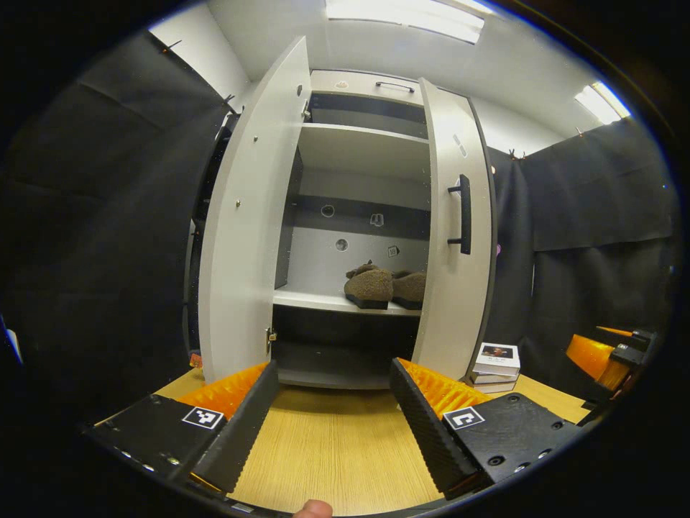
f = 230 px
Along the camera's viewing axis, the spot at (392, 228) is 0.732 metres out.
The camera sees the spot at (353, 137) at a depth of 0.502 metres.
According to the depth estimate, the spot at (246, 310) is 0.279 metres from the camera.
